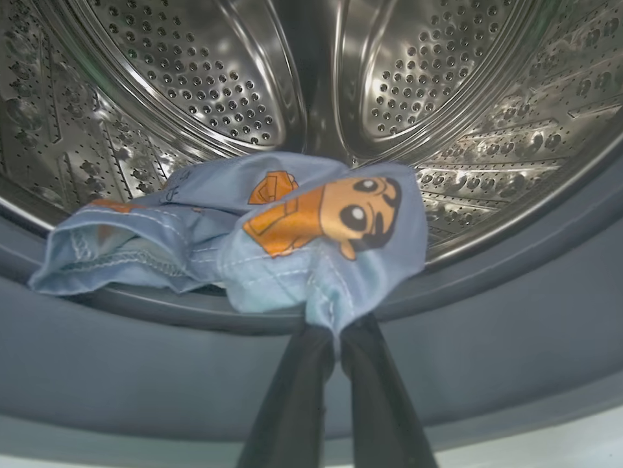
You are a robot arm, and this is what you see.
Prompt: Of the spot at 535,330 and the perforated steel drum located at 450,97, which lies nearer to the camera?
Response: spot at 535,330

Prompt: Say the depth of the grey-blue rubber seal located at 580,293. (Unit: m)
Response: 0.111

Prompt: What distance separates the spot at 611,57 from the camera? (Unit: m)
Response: 0.221

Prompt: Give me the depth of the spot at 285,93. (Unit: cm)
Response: 38.6

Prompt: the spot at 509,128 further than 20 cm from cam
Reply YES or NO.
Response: YES

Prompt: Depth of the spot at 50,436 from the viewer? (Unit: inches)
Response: 4.2

